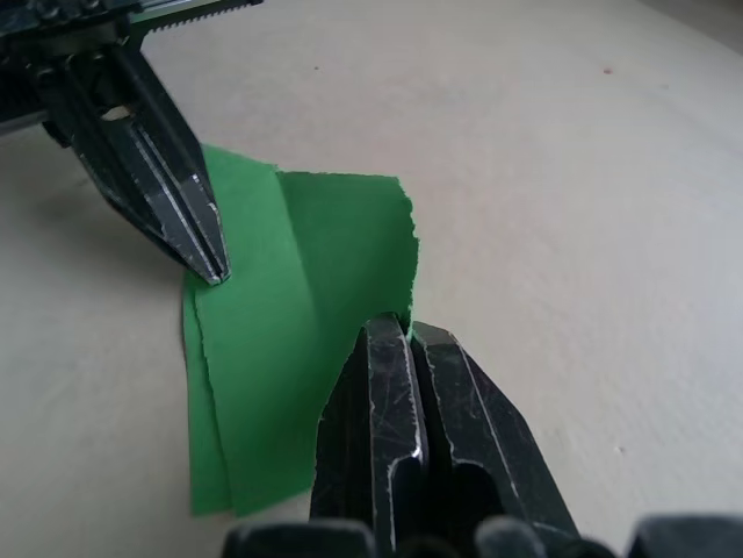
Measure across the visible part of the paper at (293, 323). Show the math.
Actual span ≈ 10.4 cm
Endpoints: (268, 504), (315, 174)
Span in the image = √((315 - 268)² + (504 - 174)²) = 333 px
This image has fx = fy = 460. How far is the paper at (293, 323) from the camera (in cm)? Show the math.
Distance from the camera = focal length · actual span / span in the image = 460 · 10.4 / 333 = 14.4 cm
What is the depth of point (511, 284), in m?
0.140
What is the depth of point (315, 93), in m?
0.202
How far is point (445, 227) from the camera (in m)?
0.153
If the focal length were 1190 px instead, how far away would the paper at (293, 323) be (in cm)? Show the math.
Distance from the camera = focal length · actual span / span in the image = 1190 · 10.4 / 333 = 37.2 cm
